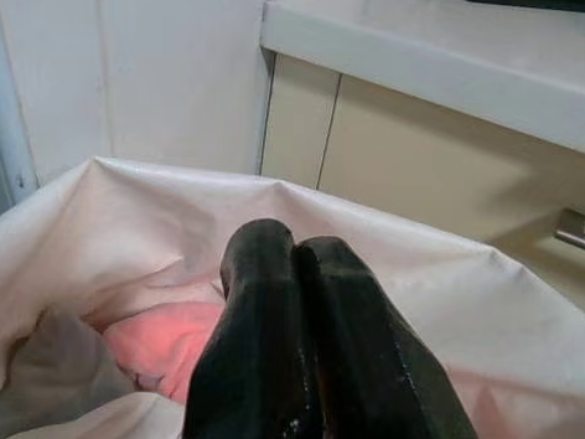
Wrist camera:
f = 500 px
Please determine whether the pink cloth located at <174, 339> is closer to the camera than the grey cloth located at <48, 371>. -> No.
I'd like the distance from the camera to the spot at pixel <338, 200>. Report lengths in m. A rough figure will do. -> Maybe 0.30 meters.
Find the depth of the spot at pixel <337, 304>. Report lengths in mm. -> I'd estimate 72 millimeters.
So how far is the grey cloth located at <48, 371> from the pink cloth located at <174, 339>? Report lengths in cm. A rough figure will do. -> Close to 8 centimeters.
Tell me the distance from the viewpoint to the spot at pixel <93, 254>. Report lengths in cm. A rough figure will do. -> Its depth is about 28 centimeters.
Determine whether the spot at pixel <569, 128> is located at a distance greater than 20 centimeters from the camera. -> Yes.
